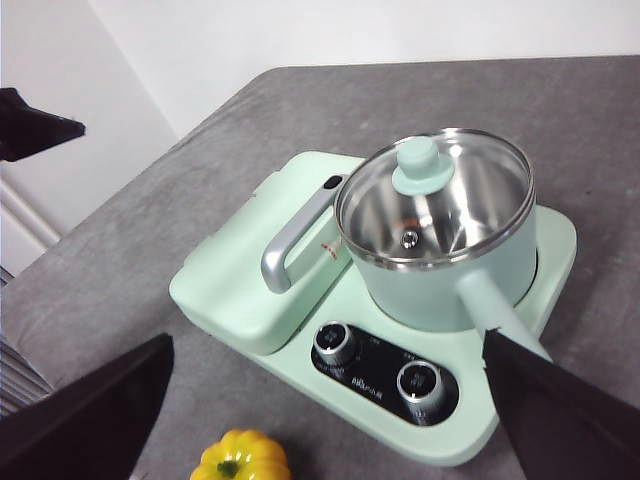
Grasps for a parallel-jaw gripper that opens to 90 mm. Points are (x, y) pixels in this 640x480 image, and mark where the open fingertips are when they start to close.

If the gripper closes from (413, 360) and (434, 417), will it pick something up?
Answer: No

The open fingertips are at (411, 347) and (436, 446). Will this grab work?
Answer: No

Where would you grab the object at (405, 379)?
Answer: [[381, 368], [475, 412]]

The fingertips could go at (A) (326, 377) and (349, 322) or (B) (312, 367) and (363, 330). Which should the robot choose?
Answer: B

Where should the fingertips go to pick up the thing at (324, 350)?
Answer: [[324, 314], [353, 384]]

